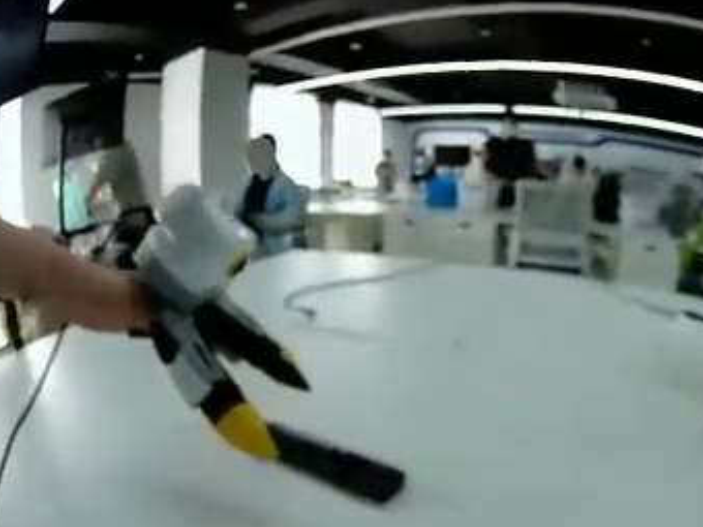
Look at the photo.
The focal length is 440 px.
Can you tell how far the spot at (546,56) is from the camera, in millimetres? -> about 3757 millimetres
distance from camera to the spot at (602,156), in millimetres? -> about 4527 millimetres
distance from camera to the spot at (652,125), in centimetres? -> about 427.5 centimetres
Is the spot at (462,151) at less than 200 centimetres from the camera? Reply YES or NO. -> NO
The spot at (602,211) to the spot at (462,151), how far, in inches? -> about 88.3 inches
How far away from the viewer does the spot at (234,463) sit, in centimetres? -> about 34.1 centimetres
